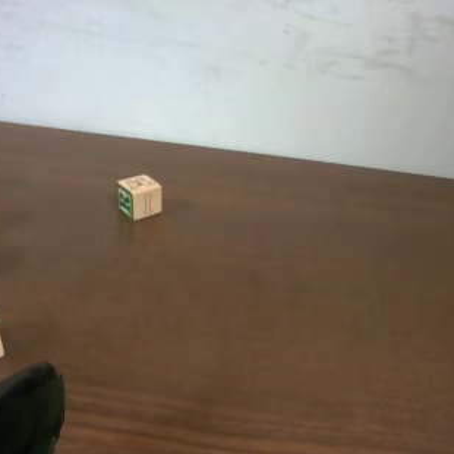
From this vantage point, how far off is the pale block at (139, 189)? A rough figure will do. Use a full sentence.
In this image, the depth of the pale block at (139, 189) is roughly 44cm.
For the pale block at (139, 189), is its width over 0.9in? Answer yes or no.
yes
